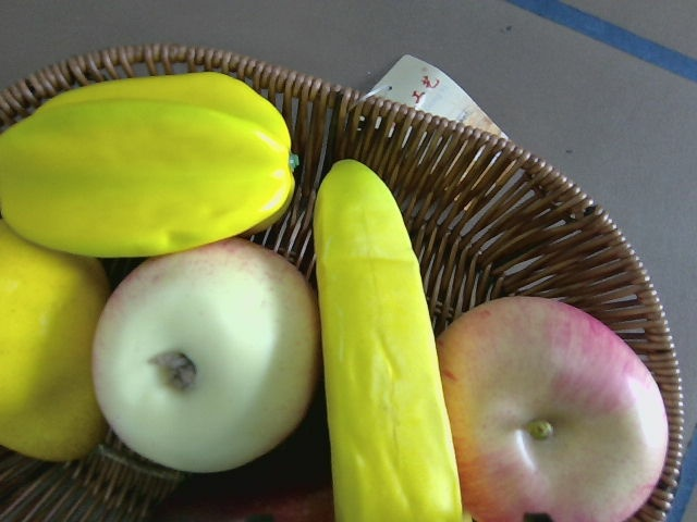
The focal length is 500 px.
What's the distance to point column 565, row 19 from the camera position? (Unit: centimeters) Digits only. -> 23.7
Compute the depth of point column 357, row 489 in camera coordinates. (Unit: centimeters) Digits only. -> 13.3
How far back from point column 382, row 449 is point column 671, row 208 along the optical axis? (Unit: centimeters) Digits only. -> 10.1
State how much farther from the camera point column 472, row 184 is than point column 272, row 334. (Unit: centimeters) Digits only. -> 4.6
Length of the straight line joining point column 382, row 449 and point column 220, row 24? (Unit: centimeters) Digits only. -> 20.1
Quick one: depth of point column 220, row 24? (Unit: centimeters) Digits only. -> 23.4
How long would a straight line from point column 472, row 184 to point column 357, row 489 be? (Unit: centimeters) Digits only. -> 12.4
